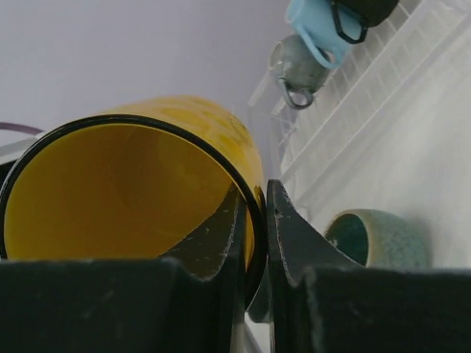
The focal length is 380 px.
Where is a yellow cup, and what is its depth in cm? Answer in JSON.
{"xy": [113, 185], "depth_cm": 16.7}
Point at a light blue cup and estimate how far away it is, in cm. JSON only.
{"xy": [308, 14], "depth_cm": 56.9}
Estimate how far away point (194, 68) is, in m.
0.780
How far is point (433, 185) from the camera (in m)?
0.432
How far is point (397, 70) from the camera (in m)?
0.554
